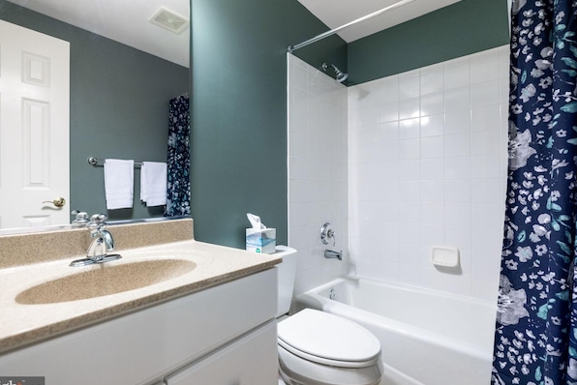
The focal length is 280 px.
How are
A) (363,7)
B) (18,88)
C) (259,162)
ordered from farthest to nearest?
(363,7) > (259,162) > (18,88)

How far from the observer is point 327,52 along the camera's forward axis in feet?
7.08

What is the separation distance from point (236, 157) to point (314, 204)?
75 cm

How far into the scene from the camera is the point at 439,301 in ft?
6.23

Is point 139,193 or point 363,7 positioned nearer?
point 139,193

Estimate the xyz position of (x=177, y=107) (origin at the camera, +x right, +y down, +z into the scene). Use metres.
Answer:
(-0.49, -0.37, 1.22)

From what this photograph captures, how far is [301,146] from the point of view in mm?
1871

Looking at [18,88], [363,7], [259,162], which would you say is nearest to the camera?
[18,88]

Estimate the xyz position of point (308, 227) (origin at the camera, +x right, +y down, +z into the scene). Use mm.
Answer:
(138, 244, 1921)

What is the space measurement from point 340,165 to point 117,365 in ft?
6.47

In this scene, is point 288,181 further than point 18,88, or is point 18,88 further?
point 288,181

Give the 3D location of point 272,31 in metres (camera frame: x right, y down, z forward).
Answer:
(-0.10, -0.99, 1.69)

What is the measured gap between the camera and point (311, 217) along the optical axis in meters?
1.95

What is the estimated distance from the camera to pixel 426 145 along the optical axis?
6.58ft

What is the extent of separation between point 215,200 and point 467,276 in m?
1.70

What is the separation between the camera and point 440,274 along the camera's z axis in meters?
1.94

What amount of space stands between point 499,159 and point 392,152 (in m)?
0.66

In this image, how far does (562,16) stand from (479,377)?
142cm

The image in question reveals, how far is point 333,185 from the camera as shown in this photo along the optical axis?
2.18 metres

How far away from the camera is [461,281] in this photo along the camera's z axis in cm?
186

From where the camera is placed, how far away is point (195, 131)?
127 cm

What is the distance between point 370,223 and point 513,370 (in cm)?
132

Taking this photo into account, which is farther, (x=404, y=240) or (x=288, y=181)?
(x=404, y=240)
